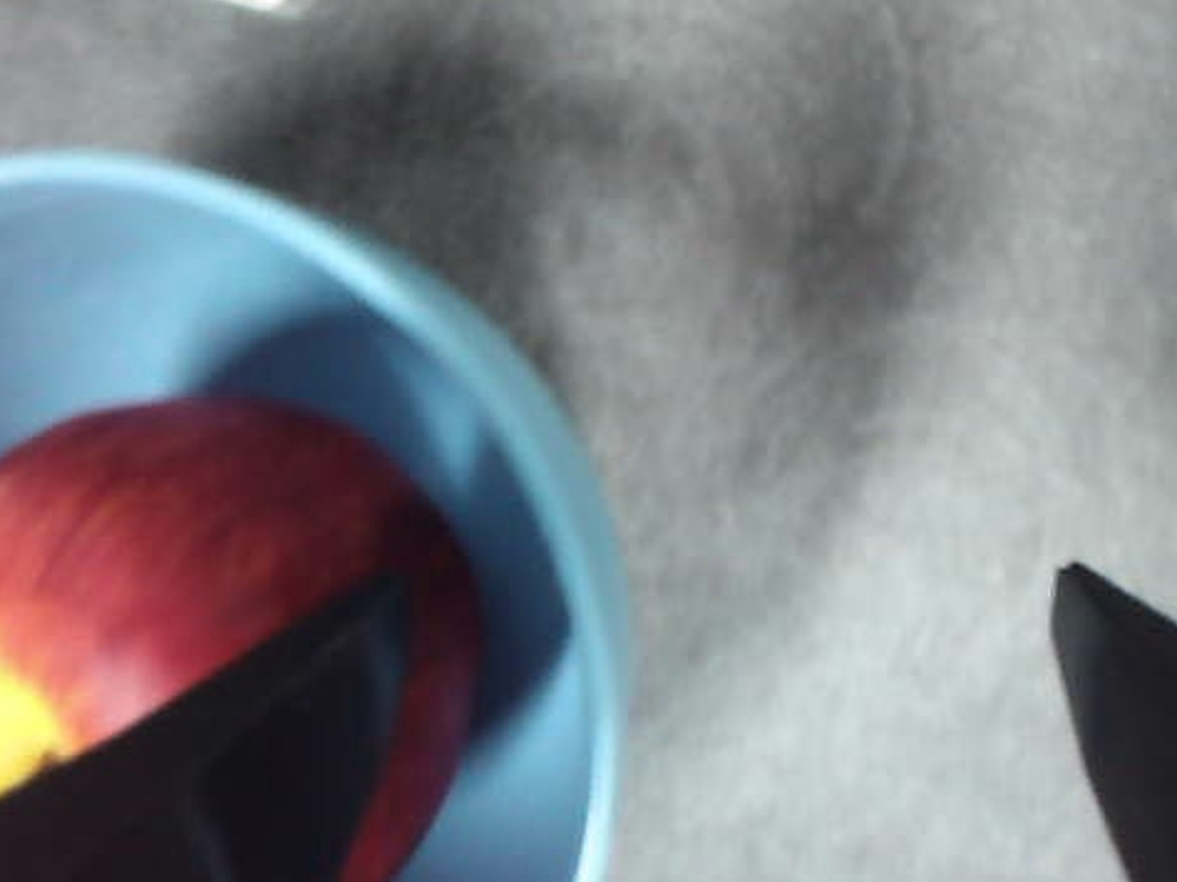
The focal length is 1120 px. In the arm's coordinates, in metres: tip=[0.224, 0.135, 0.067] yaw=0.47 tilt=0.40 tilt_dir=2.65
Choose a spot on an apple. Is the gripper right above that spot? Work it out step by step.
Apple: at (147, 537)
Where the gripper would land: (801, 521)
Error right in the image: about -0.057 m
Error up in the image: about 0.009 m
Image right, in the arm's axes = (cos(yaw), sin(yaw)) = (cos(0.47), sin(0.47)) = (0.892, 0.453)
Image up, in the arm's axes = (-sin(yaw), cos(yaw)) = (-0.453, 0.892)
Move = error right * image right + error up * image up = -0.057 * (0.892, 0.453) + 0.009 * (-0.453, 0.892) = (-0.055, -0.018) m
Target = tip + move = (0.224, 0.135) + (-0.055, -0.018) = (0.169, 0.117) m
Length of the move = sqrt((-0.055)^2 + (-0.018)^2) = 0.058 m
Lined up (within 0.02 m)? 0.058 >= 0.02, so no
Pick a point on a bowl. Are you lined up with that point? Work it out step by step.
Bowl: at (88, 277)
Where the gripper would land: (801, 521)
Error right in the image: about -0.095 m
Error up in the image: about 0.035 m
Image right, in the arm's axes = (cos(yaw), sin(yaw)) = (cos(0.47), sin(0.47)) = (0.892, 0.453)
Image up, in the arm's axes = (-sin(yaw), cos(yaw)) = (-0.453, 0.892)
Move = error right * image right + error up * image up = -0.095 * (0.892, 0.453) + 0.035 * (-0.453, 0.892) = (-0.101, -0.012) m
Target = tip + move = (0.224, 0.135) + (-0.101, -0.012) = (0.123, 0.123) m
Length of the move = sqrt((-0.101)^2 + (-0.012)^2) = 0.102 m
Lined up (within 0.02 m)? 0.102 >= 0.02, so no
